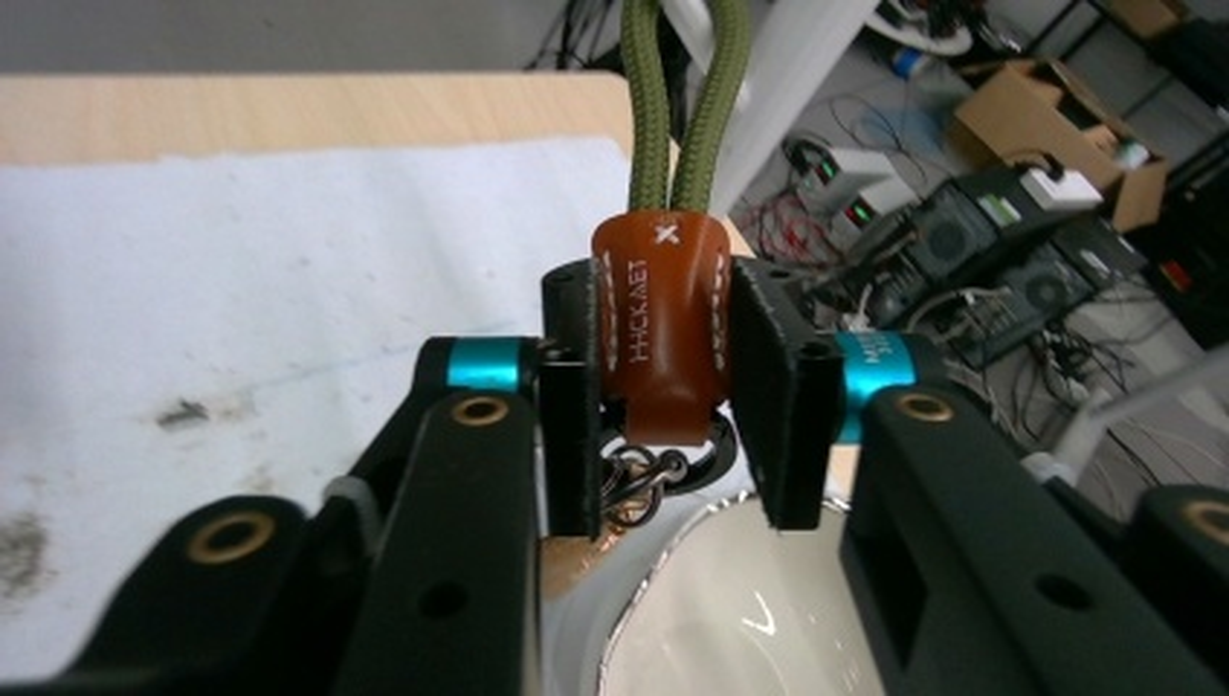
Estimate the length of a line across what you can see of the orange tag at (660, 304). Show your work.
Real size ≈ 3.7 cm
Endpoints: (660, 213), (660, 442)
Size in the image = 442 − 213 = 229 px
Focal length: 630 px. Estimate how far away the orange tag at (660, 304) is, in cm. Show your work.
Depth = focal length × real size ÷ size in the image = 630 × 3.7 ÷ 229 = 10.2 cm
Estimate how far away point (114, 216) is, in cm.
28.2
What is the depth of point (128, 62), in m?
1.28
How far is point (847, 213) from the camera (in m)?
1.56
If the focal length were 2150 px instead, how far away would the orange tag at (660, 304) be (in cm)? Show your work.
Depth = focal length × real size ÷ size in the image = 2150 × 3.7 ÷ 229 = 34.7 cm
